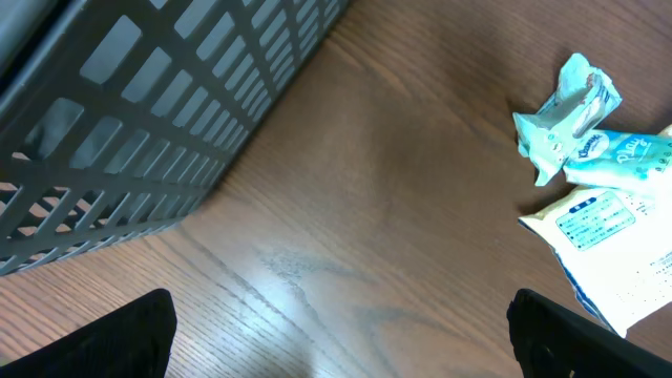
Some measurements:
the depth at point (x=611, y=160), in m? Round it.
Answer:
Approximately 0.30 m.
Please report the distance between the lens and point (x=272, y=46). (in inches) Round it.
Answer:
Approximately 9 in.
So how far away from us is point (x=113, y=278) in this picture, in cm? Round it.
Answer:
Approximately 34 cm.
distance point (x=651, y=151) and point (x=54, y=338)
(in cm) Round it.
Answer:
Approximately 59 cm.
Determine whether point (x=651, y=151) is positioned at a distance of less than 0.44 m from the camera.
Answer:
Yes.
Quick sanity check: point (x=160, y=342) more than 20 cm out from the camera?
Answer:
No.
